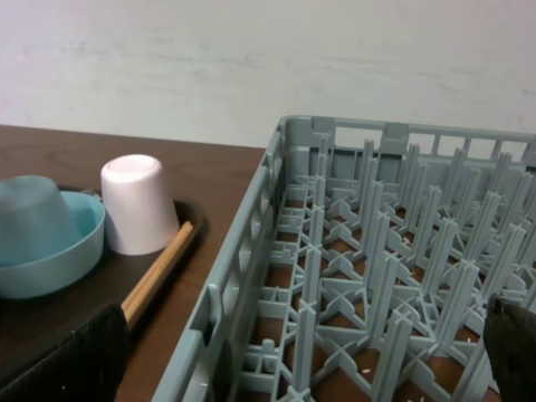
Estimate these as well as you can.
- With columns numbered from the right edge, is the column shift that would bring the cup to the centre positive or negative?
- Negative.
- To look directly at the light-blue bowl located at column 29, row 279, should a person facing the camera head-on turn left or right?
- Right.
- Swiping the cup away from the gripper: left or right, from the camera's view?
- Left.
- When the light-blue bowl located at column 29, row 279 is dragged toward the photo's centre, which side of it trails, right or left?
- Left.
